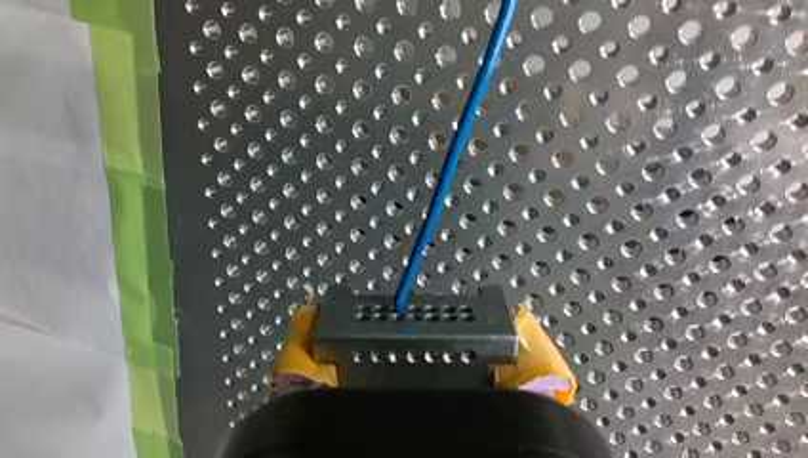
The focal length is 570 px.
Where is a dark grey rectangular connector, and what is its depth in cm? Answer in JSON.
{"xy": [429, 348], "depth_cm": 11.5}
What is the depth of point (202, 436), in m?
0.433
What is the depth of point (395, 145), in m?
0.290
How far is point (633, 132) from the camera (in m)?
0.257
